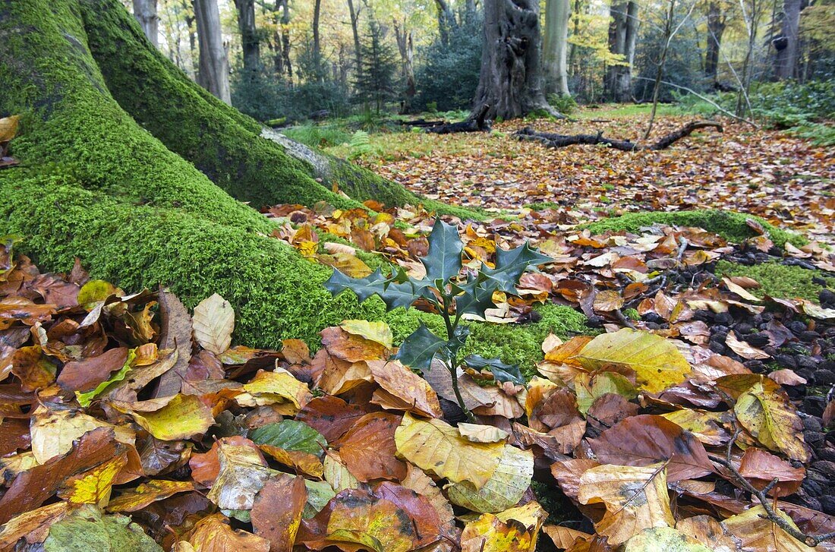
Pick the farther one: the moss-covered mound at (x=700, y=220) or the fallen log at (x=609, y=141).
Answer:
the fallen log
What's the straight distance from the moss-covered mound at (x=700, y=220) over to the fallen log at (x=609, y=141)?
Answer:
about 254.3 cm
